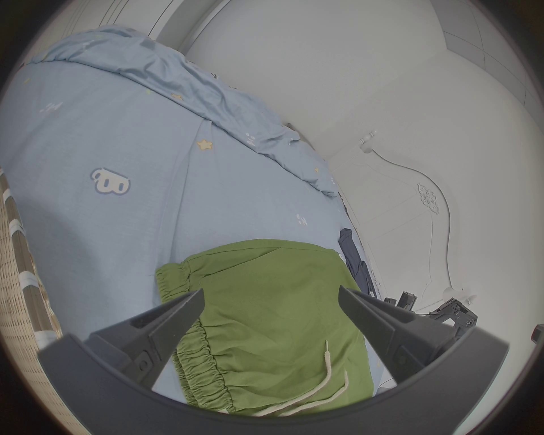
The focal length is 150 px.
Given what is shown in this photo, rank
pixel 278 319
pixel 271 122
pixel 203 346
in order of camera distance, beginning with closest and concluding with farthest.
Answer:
pixel 203 346
pixel 278 319
pixel 271 122

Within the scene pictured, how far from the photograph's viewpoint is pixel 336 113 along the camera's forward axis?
4.299 ft

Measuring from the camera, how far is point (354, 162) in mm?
1083

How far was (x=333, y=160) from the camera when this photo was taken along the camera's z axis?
1.25 meters

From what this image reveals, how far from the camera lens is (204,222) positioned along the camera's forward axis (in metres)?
0.19

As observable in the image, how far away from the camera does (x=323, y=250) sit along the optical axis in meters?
0.37

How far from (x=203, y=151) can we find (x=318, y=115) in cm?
156.3

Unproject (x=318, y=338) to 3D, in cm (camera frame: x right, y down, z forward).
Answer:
(7.6, 19.8, 19.2)

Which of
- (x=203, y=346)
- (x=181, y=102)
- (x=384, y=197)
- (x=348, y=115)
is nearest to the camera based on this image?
(x=203, y=346)

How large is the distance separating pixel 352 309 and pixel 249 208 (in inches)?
8.97

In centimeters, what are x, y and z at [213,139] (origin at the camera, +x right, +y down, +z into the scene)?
(-13.1, -17.6, 29.5)

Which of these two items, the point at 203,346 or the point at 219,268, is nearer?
the point at 203,346

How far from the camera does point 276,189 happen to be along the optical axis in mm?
386

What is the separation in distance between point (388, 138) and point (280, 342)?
1441mm

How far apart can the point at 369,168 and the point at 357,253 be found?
2.357ft

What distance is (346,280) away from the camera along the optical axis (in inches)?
14.77

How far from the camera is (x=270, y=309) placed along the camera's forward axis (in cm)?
17.3

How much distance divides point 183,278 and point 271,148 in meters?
0.44

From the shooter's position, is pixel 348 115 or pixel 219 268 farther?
pixel 348 115

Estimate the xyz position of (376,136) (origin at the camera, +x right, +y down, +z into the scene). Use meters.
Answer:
(0.881, -0.694, 0.987)

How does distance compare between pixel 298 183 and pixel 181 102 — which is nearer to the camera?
pixel 181 102

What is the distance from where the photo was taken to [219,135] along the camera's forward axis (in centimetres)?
32.0

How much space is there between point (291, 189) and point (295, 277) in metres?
0.30
